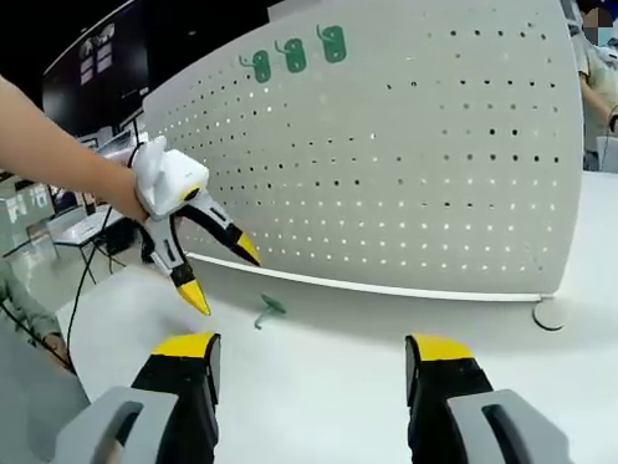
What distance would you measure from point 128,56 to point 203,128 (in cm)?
46.6

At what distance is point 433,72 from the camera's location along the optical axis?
0.665 feet

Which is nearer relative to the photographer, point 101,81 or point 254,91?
point 254,91

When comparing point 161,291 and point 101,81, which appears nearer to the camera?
point 161,291

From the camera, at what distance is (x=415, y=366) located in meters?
0.081

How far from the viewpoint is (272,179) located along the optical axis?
0.353 m

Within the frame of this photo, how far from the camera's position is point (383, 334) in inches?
10.85

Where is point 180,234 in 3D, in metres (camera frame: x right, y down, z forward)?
(-0.290, 0.009, 0.548)

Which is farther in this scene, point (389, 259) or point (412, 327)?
point (389, 259)

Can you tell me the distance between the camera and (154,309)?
38.0 cm

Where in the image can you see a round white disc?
(548, 314)

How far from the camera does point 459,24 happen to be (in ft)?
0.537

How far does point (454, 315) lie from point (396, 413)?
0.146 meters

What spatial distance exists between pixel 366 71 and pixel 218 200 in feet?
1.022

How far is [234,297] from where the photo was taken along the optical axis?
39.2 centimetres

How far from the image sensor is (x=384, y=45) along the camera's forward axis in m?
0.211

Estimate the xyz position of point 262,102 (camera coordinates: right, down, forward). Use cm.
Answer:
(-6.0, -16.6, 30.7)

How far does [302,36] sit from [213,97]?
6.76 inches
